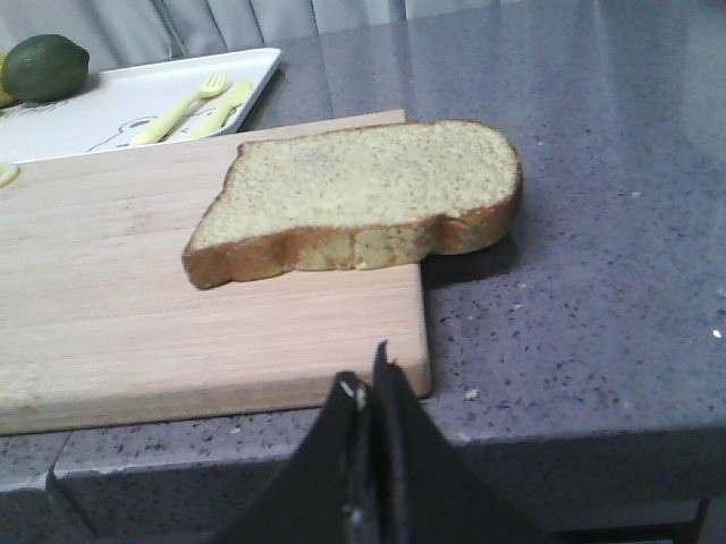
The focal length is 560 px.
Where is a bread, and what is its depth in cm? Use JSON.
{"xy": [387, 195], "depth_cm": 24.3}
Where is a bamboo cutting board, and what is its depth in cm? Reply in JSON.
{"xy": [111, 340], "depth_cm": 21.4}
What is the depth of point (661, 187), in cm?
27.3
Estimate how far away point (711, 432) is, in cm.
16.3
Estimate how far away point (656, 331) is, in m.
0.195
